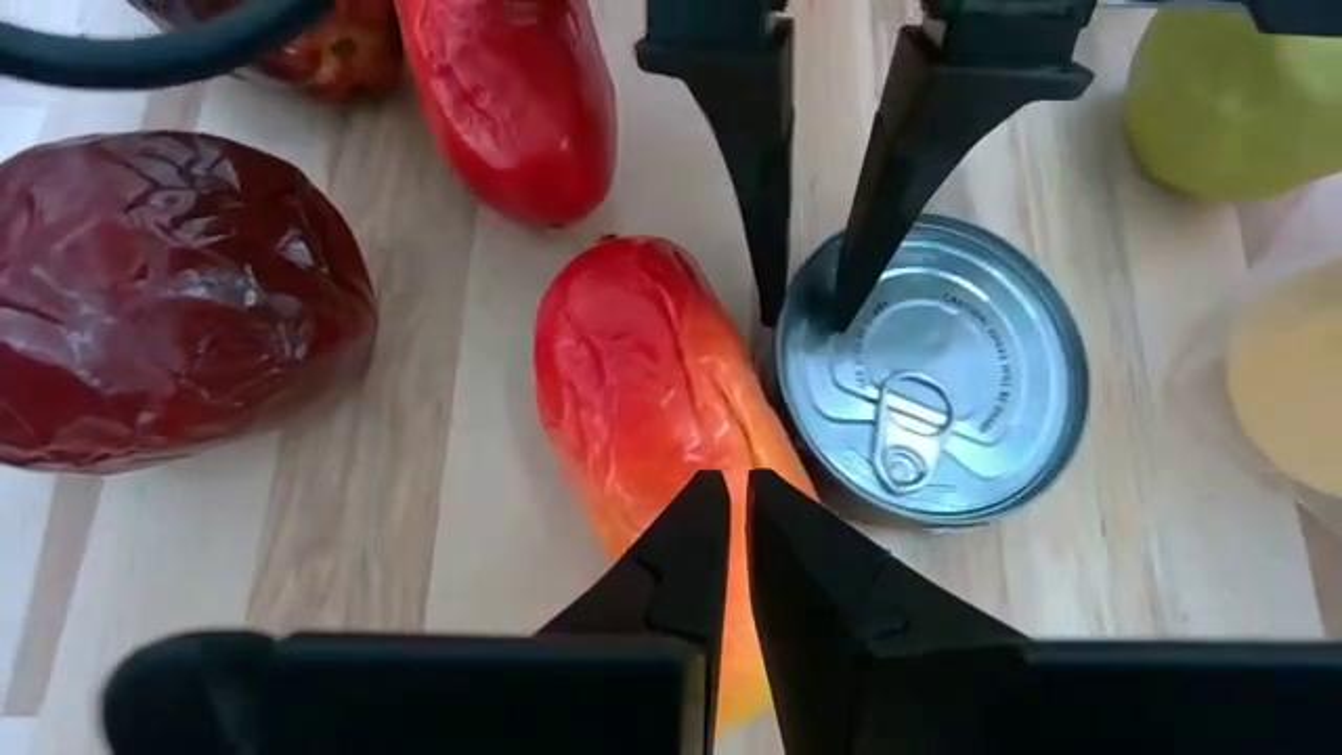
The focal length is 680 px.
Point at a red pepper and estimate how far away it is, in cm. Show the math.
Pixel: (510, 74)
Edges: (426, 113), (615, 113)
Apparent size = 615 - 426 = 189 px
Actual size ≈ 5.0 cm
Depth = focal length * actual size / apparent size = 680 * 5.0 / 189 = 18.0 cm
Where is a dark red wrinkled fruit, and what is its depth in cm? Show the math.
Pixel: (189, 315)
Edges: (188, 135), (188, 451)
Apparent size = 451 - 135 = 316 px
Actual size ≈ 6.9 cm
Depth = focal length * actual size / apparent size = 680 * 6.9 / 316 = 14.8 cm
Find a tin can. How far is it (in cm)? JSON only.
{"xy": [934, 397], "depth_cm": 17.8}
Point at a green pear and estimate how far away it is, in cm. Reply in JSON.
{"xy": [1231, 105], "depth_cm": 19.8}
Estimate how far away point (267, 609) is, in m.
0.18
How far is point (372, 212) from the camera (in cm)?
21.1
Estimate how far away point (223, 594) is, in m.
0.18
